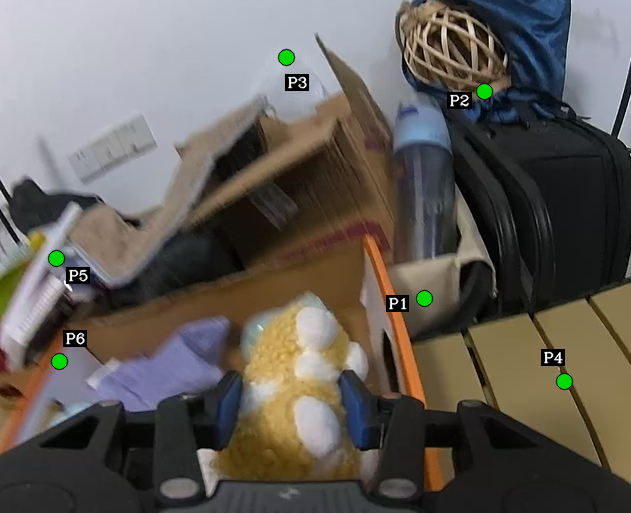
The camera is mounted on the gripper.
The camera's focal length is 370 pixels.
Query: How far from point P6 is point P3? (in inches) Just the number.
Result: 26.2
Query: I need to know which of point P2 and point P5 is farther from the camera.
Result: point P2
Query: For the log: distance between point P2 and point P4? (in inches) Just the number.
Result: 19.4
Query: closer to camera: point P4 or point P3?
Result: point P4
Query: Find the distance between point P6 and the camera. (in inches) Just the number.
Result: 11.7
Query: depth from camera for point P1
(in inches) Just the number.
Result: 12.3
